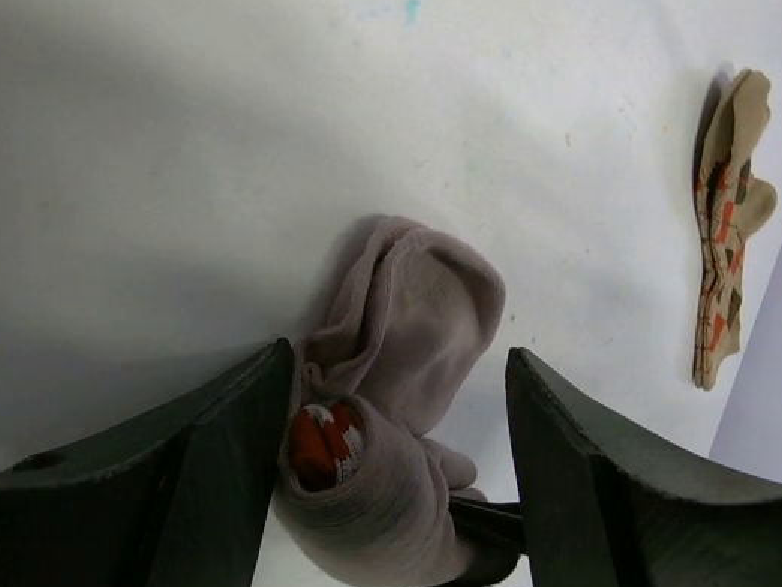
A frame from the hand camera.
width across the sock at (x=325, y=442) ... 0.7 inches
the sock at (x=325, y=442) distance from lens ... 5.3 inches
